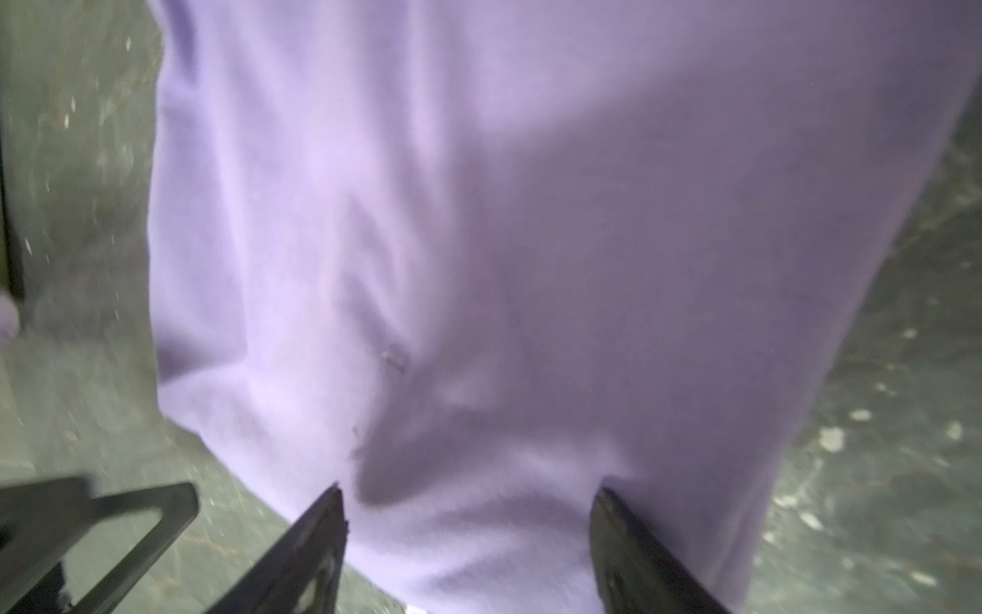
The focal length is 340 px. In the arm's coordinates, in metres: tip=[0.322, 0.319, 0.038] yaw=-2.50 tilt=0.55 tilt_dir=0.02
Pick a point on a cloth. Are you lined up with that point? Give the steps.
Cloth: at (523, 233)
Going straight down, the gripper lands at: (482, 479)
Offset right in the picture: about 0.010 m
Offset up in the picture: about 0.069 m
Picture right, in the arm's axes = (cos(yaw), sin(yaw)) = (cos(-2.50), sin(-2.50)) = (-0.801, -0.598)
Picture up, in the arm's axes = (-sin(yaw), cos(yaw)) = (0.598, -0.801)
Move = offset right * picture right + offset up * picture up = 0.010 * (-0.801, -0.598) + 0.069 * (0.598, -0.801) = (0.033, -0.061) m
Target = tip + move = (0.322, 0.319) + (0.033, -0.061) = (0.355, 0.258) m
Length of the move = sqrt(0.033^2 + (-0.061)^2) = 0.069 m
Lined up (within 0.02 m)? 0.069 >= 0.02, so no
